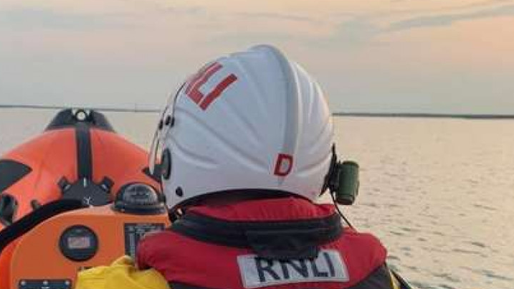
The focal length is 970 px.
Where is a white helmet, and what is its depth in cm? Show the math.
Location: (245, 129)
Endpoints: (151, 150), (329, 110)
Apparent span = sqrt((329 - 151)^2 + (150 - 110)^2) = 182 px
Actual span: about 27.4 cm
Depth = focal length * actual span / apparent span = 970 * 27.4 / 182 = 146.0 cm
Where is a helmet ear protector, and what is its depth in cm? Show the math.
Location: (342, 180)
Endpoints: (333, 145), (345, 204)
Apparent span = sqrt((345 - 333)^2 + (204 - 145)^2) = 60 px
Actual span: about 9.9 cm
Depth = focal length * actual span / apparent span = 970 * 9.9 / 60 = 160.1 cm
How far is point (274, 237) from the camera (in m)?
1.314
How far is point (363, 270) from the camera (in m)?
1.344
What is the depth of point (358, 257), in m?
1.360
